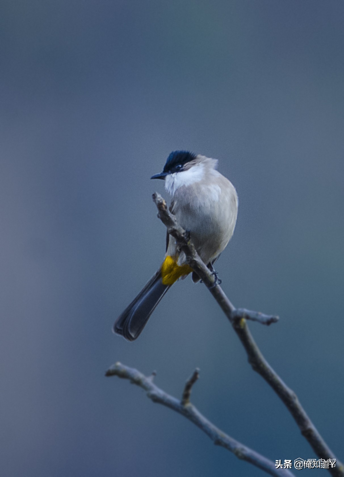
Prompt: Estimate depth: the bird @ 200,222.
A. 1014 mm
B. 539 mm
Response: B

